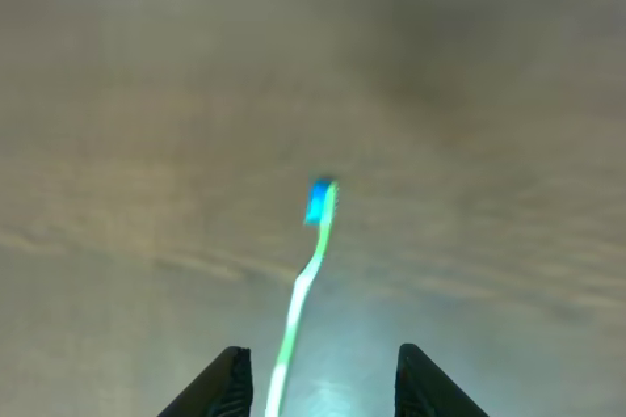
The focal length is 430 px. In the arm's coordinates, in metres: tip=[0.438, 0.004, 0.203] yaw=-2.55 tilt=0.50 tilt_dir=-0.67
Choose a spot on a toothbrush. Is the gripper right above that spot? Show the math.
Toothbrush: pixel (307, 287)
Going straight down, the gripper lands at: (360, 270)
Error right in the picture: about -0.038 m
Error up in the picture: about -0.014 m
Picture right, in the arm's axes = (cos(yaw), sin(yaw)) = (cos(-2.55), sin(-2.55)) = (-0.830, -0.558)
Picture up, in the arm's axes = (-sin(yaw), cos(yaw)) = (0.558, -0.830)
Move = error right * picture right + error up * picture up = -0.038 * (-0.830, -0.558) + (-0.014) * (0.558, -0.830) = (0.024, 0.033) m
Target = tip + move = (0.438, 0.004) + (0.024, 0.033) = (0.462, 0.037) m
Distance to move = sqrt(0.024^2 + 0.033^2) = 0.041 m
Lined up (within 0.02 m)? 0.041 >= 0.02, so no
